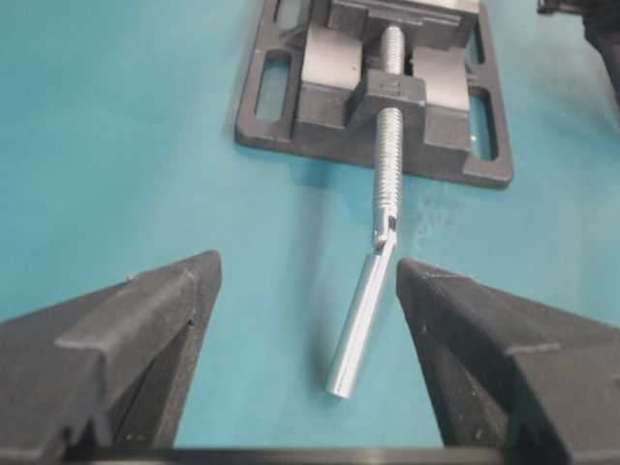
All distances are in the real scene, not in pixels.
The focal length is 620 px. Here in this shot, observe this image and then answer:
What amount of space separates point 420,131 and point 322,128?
0.05 meters

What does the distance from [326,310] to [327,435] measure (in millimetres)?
56

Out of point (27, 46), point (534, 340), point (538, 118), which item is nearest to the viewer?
point (534, 340)

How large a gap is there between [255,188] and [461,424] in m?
0.21

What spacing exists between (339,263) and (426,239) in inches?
1.96

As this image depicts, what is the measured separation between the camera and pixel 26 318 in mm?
100

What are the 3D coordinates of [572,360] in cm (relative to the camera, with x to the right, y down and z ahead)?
(4.1, 2.0, 9.1)

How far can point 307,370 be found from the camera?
0.26 meters

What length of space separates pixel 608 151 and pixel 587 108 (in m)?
0.04

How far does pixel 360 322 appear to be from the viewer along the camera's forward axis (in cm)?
25.2

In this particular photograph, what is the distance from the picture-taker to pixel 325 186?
1.060ft

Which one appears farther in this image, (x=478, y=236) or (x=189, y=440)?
(x=478, y=236)

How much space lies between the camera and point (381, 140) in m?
0.29

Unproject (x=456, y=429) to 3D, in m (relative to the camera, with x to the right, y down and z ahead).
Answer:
(0.032, 0.041, 0.125)

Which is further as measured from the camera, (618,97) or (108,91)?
(618,97)

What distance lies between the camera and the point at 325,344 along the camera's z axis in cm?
27.1

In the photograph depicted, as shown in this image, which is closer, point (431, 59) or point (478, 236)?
point (478, 236)

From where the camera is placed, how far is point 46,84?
33.4cm

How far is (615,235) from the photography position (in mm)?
335

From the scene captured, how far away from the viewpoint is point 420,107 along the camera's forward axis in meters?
0.30

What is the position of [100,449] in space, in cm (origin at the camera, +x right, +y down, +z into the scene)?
(-2.8, 3.1, 8.6)

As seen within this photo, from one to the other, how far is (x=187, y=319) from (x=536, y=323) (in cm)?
7.0

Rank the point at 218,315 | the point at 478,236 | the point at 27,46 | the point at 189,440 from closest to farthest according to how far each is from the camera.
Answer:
the point at 189,440 → the point at 218,315 → the point at 478,236 → the point at 27,46
